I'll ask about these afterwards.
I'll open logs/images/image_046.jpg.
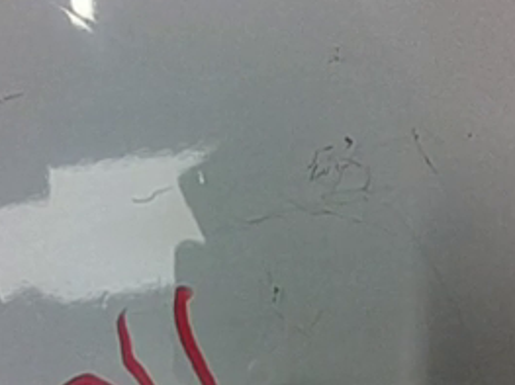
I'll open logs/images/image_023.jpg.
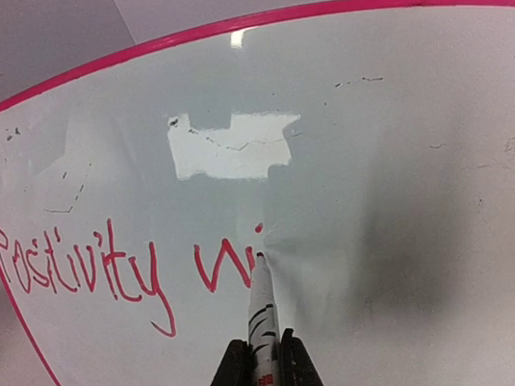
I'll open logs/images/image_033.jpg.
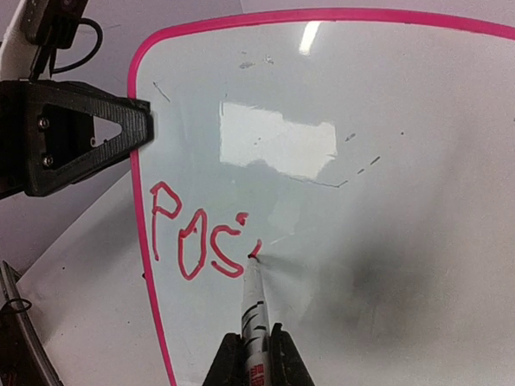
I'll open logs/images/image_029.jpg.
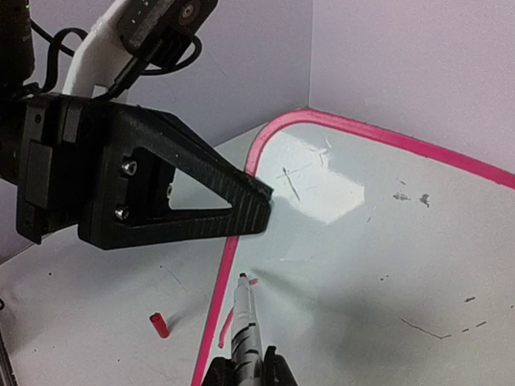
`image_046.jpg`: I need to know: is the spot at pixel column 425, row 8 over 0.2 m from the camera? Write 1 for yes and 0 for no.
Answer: 0
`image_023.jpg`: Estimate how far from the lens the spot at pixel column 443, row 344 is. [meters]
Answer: Estimated at 0.150 m.
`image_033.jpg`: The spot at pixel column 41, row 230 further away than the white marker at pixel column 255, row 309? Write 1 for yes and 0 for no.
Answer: 1
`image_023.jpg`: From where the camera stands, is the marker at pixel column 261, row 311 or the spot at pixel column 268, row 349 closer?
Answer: The spot at pixel column 268, row 349 is closer.
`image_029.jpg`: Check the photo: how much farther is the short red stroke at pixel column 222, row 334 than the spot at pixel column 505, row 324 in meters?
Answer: 0.050 m behind.
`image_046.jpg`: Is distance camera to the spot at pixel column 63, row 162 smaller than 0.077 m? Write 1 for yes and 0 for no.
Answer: 0
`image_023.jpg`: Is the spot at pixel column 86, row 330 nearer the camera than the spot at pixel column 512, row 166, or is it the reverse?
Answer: The spot at pixel column 512, row 166 is closest.
